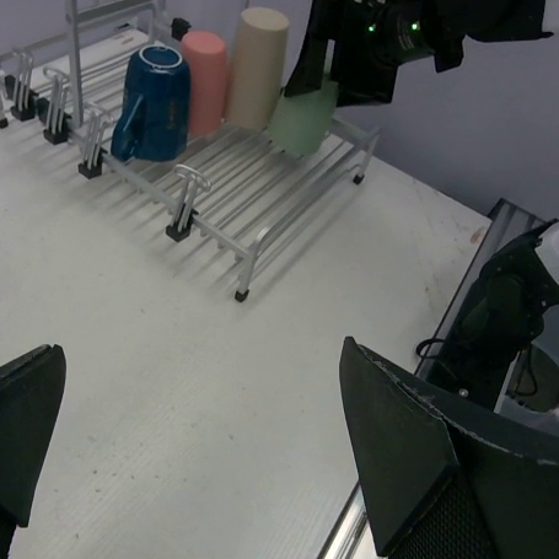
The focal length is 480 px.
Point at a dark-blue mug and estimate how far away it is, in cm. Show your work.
Pixel: (151, 128)
Endpoints: (147, 159), (159, 45)
Apparent size = sqrt((159 - 147)^2 + (159 - 45)^2) = 115 px
Physical size ≈ 12.3 cm
Distance = focal length * physical size / apparent size = 480 * 12.3 / 115 = 51.3 cm
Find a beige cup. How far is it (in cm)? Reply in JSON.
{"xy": [261, 39], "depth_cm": 57.2}
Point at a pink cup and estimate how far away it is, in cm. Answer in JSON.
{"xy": [204, 49], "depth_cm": 55.6}
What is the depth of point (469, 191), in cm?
74.4
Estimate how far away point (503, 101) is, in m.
0.647
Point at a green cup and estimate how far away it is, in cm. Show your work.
Pixel: (302, 117)
Endpoints: (277, 104), (330, 124)
Apparent size = sqrt((330 - 277)^2 + (124 - 104)^2) = 57 px
Physical size ≈ 7.1 cm
Distance = focal length * physical size / apparent size = 480 * 7.1 / 57 = 59.8 cm
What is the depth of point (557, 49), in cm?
58.3
